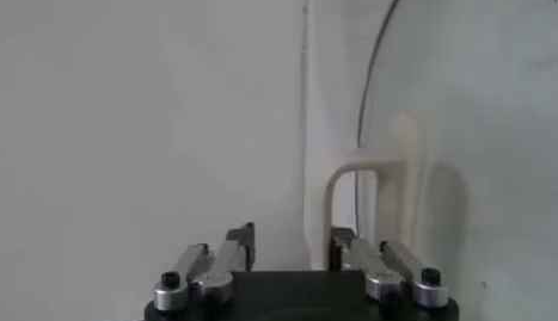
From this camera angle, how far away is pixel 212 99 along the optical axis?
54.3 cm

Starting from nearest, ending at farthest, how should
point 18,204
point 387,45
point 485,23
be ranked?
point 485,23 → point 387,45 → point 18,204

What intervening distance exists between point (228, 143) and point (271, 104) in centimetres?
8.5

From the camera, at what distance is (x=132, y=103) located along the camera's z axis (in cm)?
53.1

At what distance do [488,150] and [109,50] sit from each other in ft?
1.56

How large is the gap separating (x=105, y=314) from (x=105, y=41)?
438 mm

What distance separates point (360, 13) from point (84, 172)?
0.44 m

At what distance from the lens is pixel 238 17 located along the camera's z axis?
0.51m

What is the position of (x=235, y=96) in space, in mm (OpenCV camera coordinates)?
(-61, -90, 545)

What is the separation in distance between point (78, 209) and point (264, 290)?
1.649 ft

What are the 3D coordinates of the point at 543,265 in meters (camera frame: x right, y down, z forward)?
(0.101, 0.040, 0.154)

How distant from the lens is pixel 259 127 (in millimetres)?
566

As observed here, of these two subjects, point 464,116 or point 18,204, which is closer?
point 464,116

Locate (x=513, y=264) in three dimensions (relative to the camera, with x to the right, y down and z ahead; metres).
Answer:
(0.099, 0.044, 0.169)

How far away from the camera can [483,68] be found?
0.18m

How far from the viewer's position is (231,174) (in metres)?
0.58

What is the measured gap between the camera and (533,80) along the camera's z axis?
0.15 metres

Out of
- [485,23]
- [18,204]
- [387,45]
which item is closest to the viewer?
[485,23]

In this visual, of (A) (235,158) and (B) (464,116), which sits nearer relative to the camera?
(B) (464,116)

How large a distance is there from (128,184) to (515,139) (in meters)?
0.52

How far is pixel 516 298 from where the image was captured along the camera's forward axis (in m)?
0.17

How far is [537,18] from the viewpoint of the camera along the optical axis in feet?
0.48
